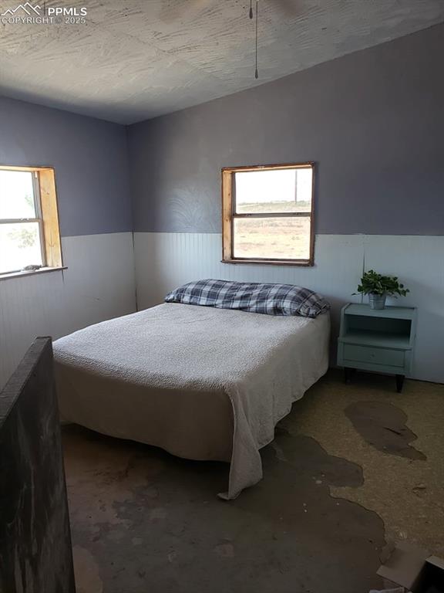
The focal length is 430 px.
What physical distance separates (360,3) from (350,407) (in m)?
2.63

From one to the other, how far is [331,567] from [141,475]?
1081mm

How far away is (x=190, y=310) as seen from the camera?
3748 mm

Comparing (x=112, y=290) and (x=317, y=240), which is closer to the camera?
(x=317, y=240)

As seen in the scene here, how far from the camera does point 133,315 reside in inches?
141

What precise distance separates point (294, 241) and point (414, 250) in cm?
103

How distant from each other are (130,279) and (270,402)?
110 inches

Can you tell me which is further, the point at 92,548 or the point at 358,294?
the point at 358,294

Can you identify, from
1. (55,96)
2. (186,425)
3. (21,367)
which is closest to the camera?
(21,367)

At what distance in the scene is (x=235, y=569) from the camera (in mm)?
1731

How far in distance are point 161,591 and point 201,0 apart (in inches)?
109

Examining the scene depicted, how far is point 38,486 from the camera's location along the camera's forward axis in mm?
1039

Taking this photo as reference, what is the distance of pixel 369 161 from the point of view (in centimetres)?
349

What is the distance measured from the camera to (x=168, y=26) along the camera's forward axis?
2.50 meters

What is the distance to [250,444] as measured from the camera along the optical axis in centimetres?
213

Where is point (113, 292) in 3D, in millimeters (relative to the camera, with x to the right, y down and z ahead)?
(-1151, -45, 4559)

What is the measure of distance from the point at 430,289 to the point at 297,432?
5.33 ft

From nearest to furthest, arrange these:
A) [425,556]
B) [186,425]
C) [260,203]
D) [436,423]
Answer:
[425,556], [186,425], [436,423], [260,203]

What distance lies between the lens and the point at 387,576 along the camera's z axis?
1479 mm

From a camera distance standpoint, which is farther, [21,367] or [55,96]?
[55,96]

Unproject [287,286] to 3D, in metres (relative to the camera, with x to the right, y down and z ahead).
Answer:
(0.58, -0.09, 3.78)

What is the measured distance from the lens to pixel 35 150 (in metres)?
3.58

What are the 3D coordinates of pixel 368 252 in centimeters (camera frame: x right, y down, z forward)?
(123, -37, 361)
